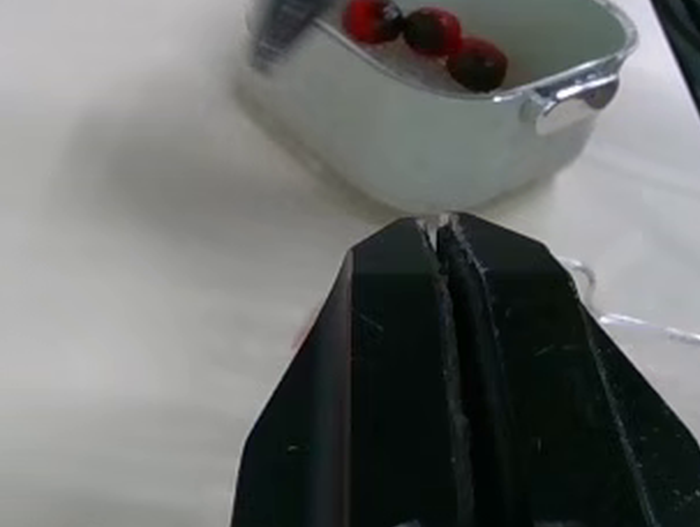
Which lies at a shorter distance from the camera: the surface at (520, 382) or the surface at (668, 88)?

the surface at (520, 382)

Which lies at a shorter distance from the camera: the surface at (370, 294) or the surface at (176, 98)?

the surface at (370, 294)

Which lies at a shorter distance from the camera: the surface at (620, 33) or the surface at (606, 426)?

the surface at (606, 426)

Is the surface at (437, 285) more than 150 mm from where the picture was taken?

no

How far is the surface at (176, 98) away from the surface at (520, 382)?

approx. 377 mm

